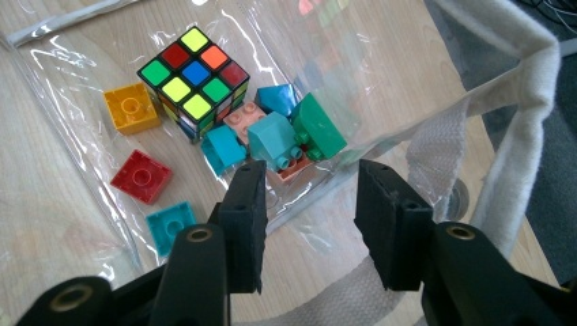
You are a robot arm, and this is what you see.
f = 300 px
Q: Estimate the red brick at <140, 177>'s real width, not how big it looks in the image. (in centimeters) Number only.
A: 3.4
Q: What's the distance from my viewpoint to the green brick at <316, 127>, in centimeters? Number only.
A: 22.2
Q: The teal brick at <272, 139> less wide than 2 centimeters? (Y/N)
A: N.
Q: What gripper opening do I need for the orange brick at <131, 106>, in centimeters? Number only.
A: 3.2
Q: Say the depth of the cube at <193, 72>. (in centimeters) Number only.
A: 20.9
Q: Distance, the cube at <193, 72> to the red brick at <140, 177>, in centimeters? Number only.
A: 8.9
